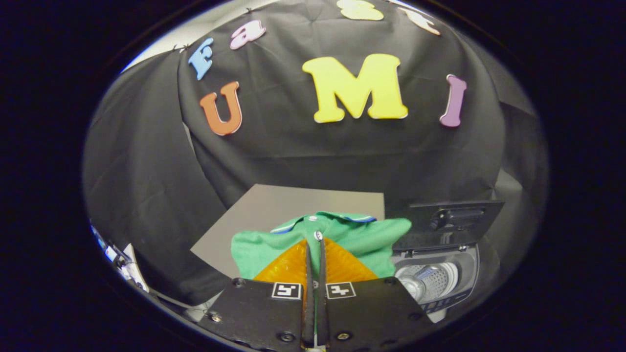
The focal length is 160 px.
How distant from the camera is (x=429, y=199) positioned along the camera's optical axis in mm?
750

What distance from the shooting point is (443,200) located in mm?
722

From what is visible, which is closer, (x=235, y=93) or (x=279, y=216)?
(x=279, y=216)

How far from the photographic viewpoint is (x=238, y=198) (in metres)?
1.05

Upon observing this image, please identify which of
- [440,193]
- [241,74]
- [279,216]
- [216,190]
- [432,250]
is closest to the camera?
[279,216]

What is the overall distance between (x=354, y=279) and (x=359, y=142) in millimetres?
641

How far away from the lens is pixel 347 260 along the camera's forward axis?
10.4 cm

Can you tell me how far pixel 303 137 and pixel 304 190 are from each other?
1.238 feet

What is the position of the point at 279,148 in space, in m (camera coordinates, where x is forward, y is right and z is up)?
(0.753, -0.181, 0.191)

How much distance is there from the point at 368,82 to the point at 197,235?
4.582 feet

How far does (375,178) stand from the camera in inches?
29.39

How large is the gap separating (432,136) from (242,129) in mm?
903

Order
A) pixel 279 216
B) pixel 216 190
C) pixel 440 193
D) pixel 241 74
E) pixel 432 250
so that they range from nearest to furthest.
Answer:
pixel 279 216
pixel 432 250
pixel 241 74
pixel 440 193
pixel 216 190

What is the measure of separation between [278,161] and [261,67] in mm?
546

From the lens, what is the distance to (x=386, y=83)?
43.4cm

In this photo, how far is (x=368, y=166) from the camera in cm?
71.2

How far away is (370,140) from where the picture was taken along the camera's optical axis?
2.044 feet

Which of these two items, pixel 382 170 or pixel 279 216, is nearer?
pixel 279 216

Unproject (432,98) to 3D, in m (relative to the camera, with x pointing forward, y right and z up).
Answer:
(0.421, 0.461, 0.386)

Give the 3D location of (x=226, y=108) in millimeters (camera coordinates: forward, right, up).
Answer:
(643, -460, 436)

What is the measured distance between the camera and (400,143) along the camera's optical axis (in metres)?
0.60

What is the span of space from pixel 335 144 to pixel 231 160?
62.0 cm

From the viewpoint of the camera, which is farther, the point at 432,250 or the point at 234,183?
the point at 234,183
